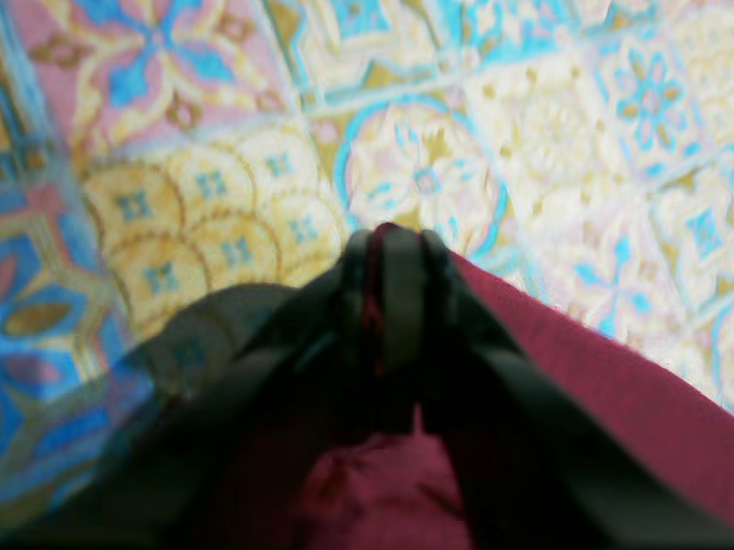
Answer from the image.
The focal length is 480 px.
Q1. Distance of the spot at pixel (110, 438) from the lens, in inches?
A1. 6.3 in.

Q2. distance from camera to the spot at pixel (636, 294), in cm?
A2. 25.7 cm.

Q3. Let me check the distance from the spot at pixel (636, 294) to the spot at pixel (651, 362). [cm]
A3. 4.0 cm.

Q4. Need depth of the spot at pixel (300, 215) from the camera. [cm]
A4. 20.0 cm.

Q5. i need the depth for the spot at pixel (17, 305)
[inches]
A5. 6.3 in.

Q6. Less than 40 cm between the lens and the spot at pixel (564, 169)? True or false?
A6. True.

